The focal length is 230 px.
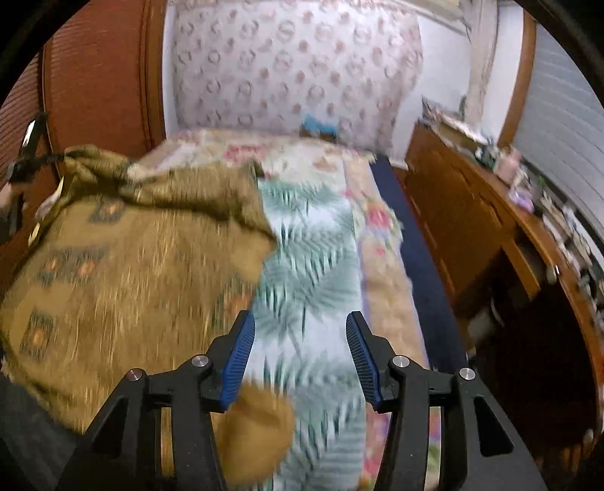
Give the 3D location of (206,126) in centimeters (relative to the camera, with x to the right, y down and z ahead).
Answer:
(-95.2, -135.6, 201.3)

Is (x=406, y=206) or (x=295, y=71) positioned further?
(x=295, y=71)

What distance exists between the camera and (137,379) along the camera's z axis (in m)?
0.055

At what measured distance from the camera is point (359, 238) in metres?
0.867

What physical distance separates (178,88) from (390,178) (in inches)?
86.90

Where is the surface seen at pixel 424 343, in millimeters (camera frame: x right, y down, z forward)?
(379, 259, 602)

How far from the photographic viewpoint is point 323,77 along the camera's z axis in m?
1.631

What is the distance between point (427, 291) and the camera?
0.735m

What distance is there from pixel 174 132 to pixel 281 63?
1331 millimetres

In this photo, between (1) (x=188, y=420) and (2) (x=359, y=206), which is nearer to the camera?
(1) (x=188, y=420)

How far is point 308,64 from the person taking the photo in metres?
1.549

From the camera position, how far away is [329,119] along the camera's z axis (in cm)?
191.6

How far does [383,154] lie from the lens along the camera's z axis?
2.067 meters

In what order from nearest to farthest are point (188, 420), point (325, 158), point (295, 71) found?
point (188, 420), point (325, 158), point (295, 71)

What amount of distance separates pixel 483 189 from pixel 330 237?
115.0 cm

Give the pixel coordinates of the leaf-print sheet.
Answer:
(313, 264)

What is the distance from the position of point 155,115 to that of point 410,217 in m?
1.763

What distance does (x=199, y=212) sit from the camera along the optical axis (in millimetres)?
351
